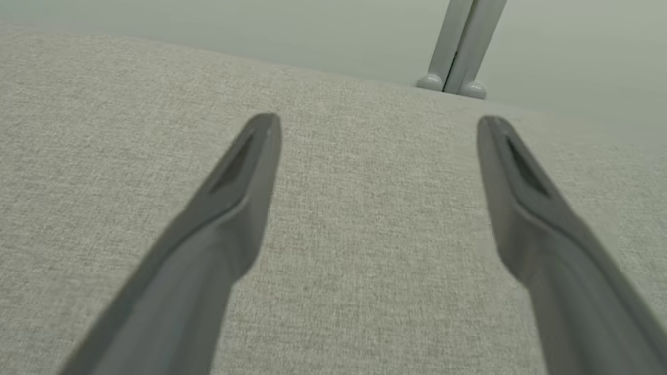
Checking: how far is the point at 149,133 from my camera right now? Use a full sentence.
The point at 149,133 appears at a camera distance of 11.3 inches.
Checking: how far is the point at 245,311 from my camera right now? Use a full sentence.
The point at 245,311 appears at a camera distance of 8.4 inches.
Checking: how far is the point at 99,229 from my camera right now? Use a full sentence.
The point at 99,229 appears at a camera distance of 9.1 inches.
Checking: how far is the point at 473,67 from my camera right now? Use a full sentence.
The point at 473,67 appears at a camera distance of 27.3 inches.
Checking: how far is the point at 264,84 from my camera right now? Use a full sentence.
The point at 264,84 appears at a camera distance of 14.0 inches.
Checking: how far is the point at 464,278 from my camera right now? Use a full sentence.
The point at 464,278 appears at a camera distance of 9.6 inches.
